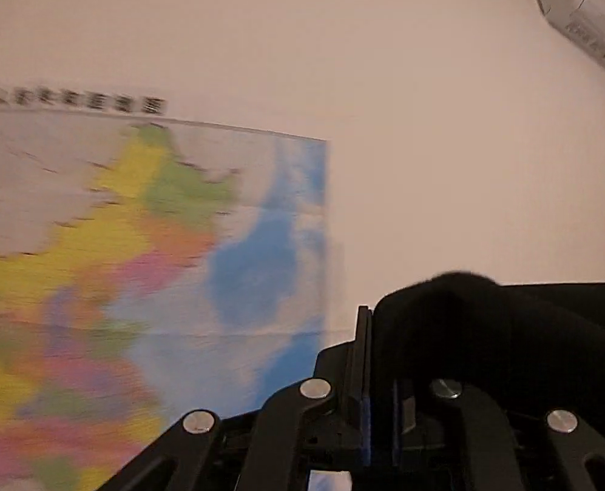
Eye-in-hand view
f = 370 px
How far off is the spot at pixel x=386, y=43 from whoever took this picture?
60.3 cm.
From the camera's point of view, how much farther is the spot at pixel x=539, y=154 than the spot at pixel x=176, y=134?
23.1 cm.
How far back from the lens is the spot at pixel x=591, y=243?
76.1 cm.
